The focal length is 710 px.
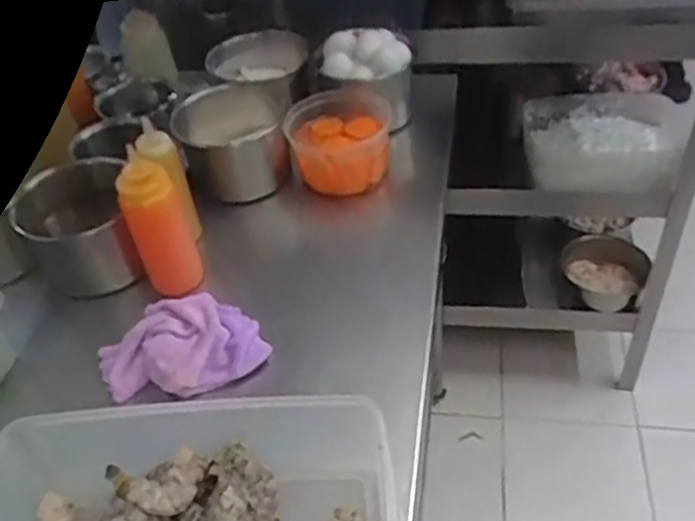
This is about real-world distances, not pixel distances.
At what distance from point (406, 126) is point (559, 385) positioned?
0.83m

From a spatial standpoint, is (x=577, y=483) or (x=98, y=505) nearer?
(x=98, y=505)

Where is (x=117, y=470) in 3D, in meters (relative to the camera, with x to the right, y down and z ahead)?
(-0.206, 0.188, 0.635)

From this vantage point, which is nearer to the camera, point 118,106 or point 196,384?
point 196,384

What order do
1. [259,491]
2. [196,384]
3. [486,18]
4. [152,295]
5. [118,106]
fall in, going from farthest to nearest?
[486,18]
[118,106]
[152,295]
[196,384]
[259,491]

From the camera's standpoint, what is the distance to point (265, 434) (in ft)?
2.06

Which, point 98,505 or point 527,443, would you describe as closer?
point 98,505

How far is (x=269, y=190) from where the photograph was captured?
944 millimetres

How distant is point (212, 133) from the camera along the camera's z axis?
102.1cm

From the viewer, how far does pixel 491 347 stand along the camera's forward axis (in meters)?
1.63

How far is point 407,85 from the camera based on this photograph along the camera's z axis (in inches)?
39.44

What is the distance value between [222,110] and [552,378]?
103.7cm

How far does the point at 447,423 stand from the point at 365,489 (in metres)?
0.96

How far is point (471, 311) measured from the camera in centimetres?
152.2

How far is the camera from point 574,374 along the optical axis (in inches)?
65.77

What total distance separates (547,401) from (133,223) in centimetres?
110.5

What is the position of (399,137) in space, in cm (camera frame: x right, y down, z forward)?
(7.8, -18.2, 104.9)

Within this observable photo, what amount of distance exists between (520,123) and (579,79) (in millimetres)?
140

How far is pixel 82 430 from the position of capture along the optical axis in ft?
2.03

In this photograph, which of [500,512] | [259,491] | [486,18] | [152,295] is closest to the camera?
[259,491]

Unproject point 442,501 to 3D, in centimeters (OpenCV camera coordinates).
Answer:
(19.6, 49.6, 145.4)

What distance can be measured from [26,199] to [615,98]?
1.04 metres

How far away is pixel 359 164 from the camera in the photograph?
0.94 m
